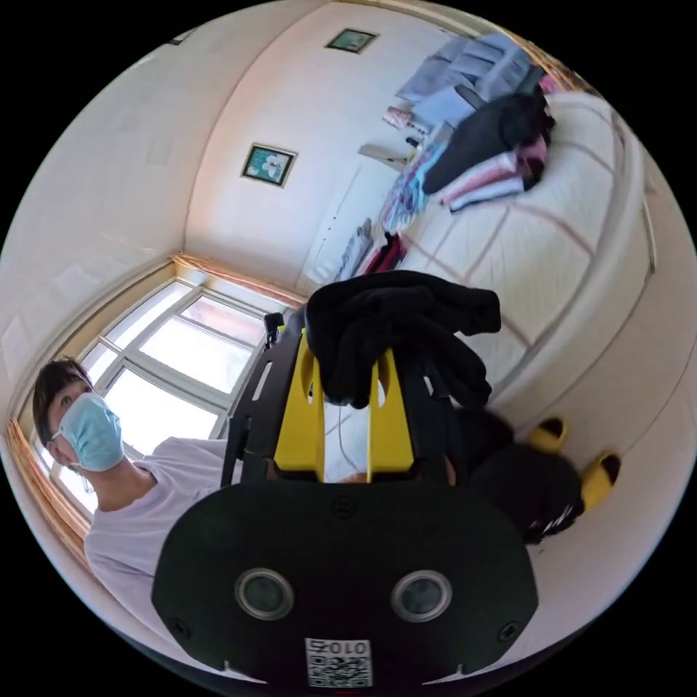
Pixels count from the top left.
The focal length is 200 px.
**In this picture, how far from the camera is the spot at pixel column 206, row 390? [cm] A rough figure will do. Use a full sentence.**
The distance between the lens and the spot at pixel column 206, row 390 is 138 centimeters.

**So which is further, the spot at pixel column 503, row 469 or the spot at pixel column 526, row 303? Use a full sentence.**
Comparing how far the spot at pixel column 503, row 469 and the spot at pixel column 526, row 303 are from the camera, the farther is the spot at pixel column 526, row 303.

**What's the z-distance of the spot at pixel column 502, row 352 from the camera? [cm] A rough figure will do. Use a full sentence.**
The distance from the camera to the spot at pixel column 502, row 352 is 27 centimeters.

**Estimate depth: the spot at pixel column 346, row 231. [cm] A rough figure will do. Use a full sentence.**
The spot at pixel column 346, row 231 has a depth from the camera of 202 centimeters.

